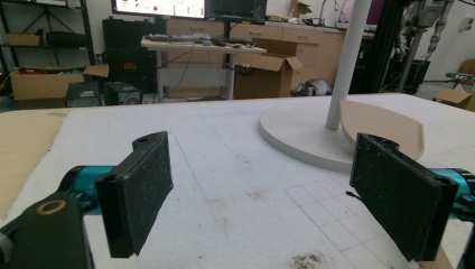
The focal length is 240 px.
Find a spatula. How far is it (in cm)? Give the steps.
Pixel: (385, 131)
Endpoints: (340, 122), (423, 137)
Apparent span = √((423 − 340)² + (137 − 122)²) = 84 px
Actual span ≈ 9.3 cm
Depth = focal length × actual span / apparent span = 240 × 9.3 / 84 = 26.6 cm
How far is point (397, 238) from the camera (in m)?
0.074
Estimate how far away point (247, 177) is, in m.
0.239
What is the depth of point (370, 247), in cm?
17.1
